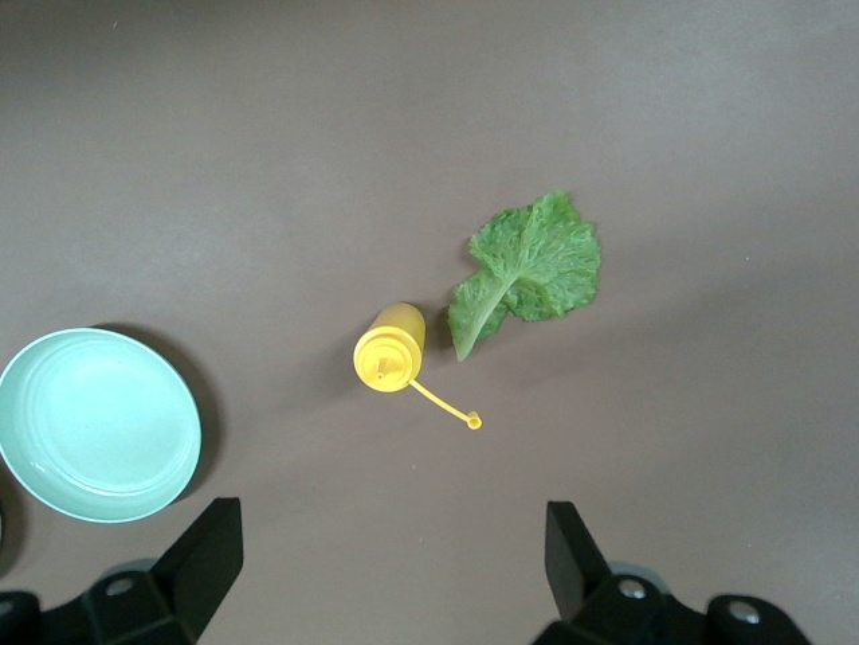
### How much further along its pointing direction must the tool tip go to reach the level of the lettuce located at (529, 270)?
around 0.32 m

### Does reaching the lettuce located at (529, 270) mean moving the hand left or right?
right

